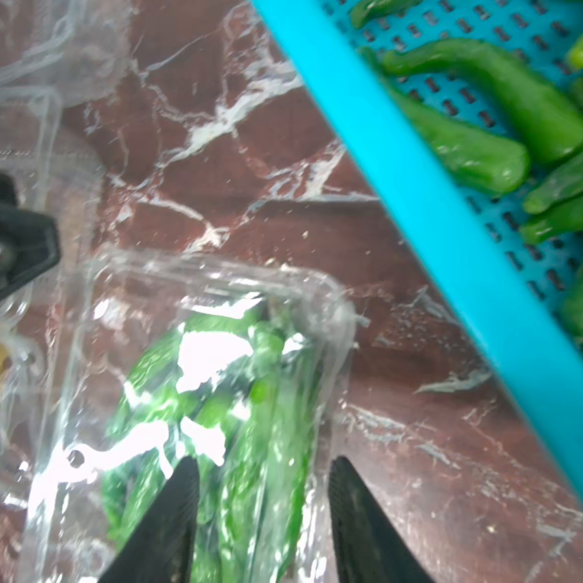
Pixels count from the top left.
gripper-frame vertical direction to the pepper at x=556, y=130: up
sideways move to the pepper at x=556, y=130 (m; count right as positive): 0.117
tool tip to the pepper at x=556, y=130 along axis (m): 0.082
